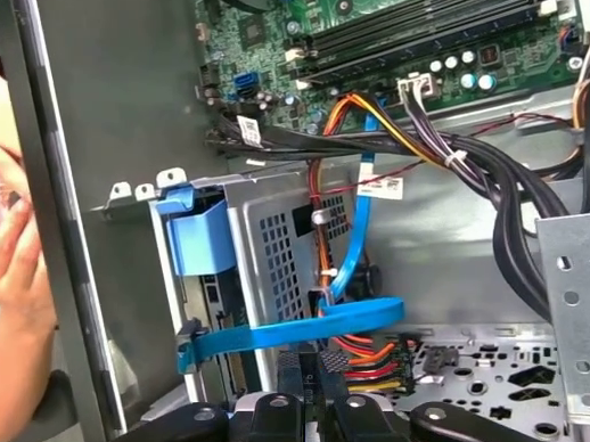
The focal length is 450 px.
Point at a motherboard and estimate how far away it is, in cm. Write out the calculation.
Location: (320, 9)
Opposite edges: (196, 26), (581, 26)
Size in pixels = 581 - 196 = 385 px
Actual size ~ 25.2 cm
Distance = focal length * actual size / size in pixels = 450 * 25.2 / 385 = 29.5 cm
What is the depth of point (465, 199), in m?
0.288
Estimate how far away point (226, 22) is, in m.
0.339
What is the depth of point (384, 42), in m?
0.277
